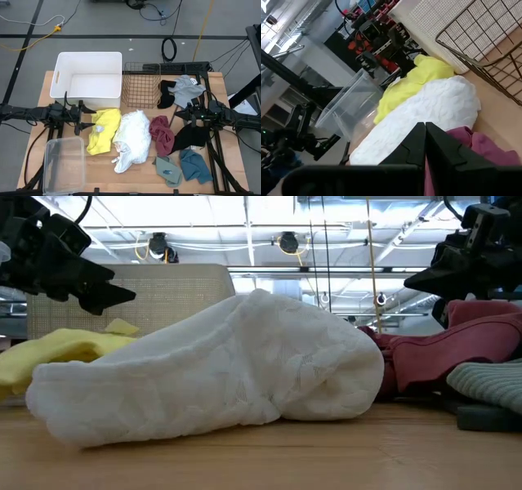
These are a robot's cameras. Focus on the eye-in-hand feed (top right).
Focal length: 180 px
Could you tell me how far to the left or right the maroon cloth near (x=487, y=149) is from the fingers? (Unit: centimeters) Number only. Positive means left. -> -7.6
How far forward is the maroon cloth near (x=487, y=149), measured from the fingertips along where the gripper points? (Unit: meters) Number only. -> 0.059
